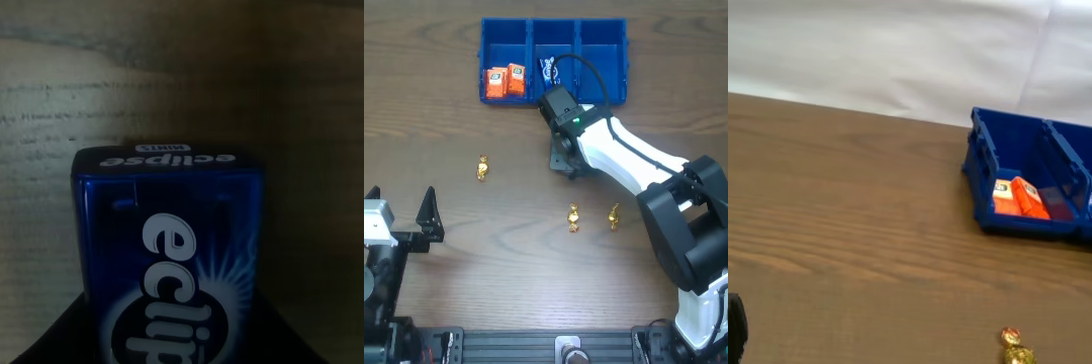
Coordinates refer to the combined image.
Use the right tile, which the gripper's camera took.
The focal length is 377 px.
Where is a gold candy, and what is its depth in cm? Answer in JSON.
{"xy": [1017, 354], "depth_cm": 26.8}
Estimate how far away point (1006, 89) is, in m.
0.588
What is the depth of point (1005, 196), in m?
0.410
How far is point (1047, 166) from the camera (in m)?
0.450
